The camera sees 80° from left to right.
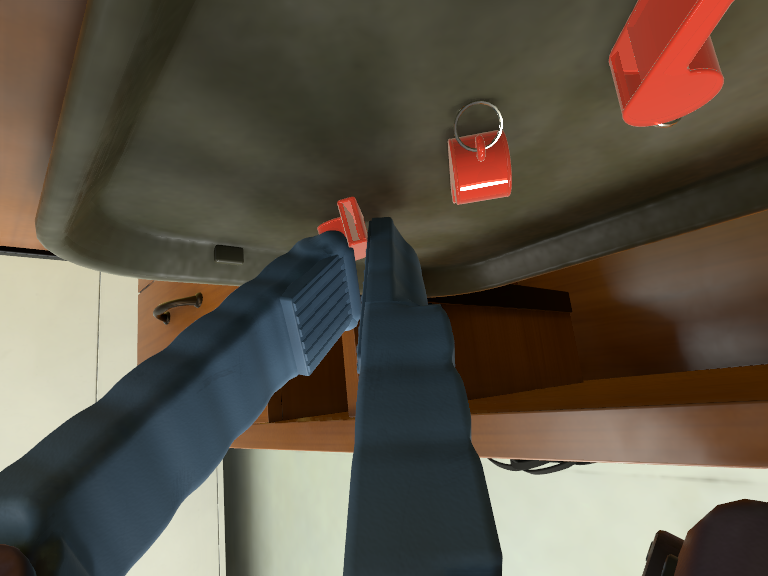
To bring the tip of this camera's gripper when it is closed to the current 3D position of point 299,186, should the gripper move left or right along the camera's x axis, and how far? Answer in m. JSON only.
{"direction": "left", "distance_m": 0.026}

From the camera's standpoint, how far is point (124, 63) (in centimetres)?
7.9

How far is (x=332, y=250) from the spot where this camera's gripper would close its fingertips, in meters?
0.03

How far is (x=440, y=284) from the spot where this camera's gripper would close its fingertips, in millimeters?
126

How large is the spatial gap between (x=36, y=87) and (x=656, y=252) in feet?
2.11

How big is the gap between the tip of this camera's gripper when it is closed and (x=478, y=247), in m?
0.10

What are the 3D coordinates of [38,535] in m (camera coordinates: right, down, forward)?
(-0.061, 0.043, 0.080)

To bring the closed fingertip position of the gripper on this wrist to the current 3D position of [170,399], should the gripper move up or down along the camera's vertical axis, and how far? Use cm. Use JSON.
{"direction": "down", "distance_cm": 3.9}

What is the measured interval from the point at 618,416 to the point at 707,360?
45.5 cm

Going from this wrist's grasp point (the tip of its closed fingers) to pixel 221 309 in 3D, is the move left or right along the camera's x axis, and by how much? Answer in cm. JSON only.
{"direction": "left", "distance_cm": 4.3}

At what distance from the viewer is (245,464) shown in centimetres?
204.2

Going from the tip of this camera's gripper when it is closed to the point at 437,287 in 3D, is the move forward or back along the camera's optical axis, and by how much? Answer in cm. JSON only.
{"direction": "forward", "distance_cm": 11.7}

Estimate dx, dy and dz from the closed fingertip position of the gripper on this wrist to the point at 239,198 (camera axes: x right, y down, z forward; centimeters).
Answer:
(-5.0, -2.1, -2.1)

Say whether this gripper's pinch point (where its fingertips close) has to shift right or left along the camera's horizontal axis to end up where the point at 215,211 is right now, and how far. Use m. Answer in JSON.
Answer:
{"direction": "left", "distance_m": 0.062}

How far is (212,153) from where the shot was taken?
14.0cm

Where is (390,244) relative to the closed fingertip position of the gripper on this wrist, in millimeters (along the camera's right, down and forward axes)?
(8, -2, -34)

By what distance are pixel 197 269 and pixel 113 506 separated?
0.440ft

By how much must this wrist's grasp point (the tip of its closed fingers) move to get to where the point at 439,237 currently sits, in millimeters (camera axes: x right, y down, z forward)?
(35, -14, 51)

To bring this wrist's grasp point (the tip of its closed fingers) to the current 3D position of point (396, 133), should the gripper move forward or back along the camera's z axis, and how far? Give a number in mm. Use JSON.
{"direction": "back", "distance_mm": 53}

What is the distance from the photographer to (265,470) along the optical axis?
1.88 meters
